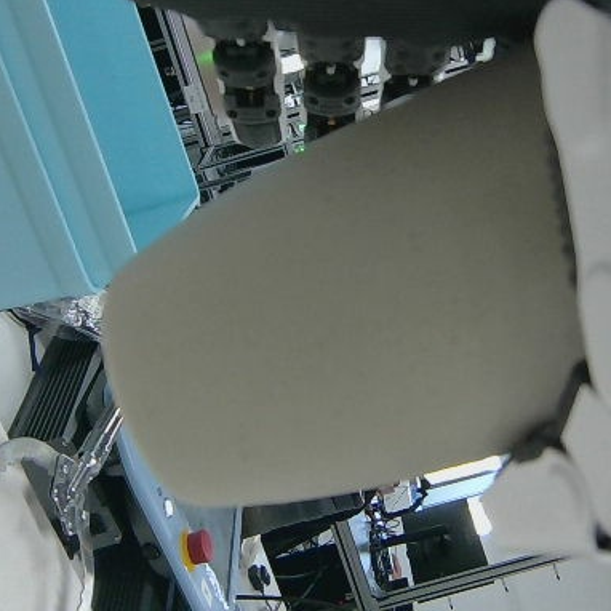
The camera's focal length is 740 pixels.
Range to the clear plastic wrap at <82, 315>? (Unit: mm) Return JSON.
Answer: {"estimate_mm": 693}
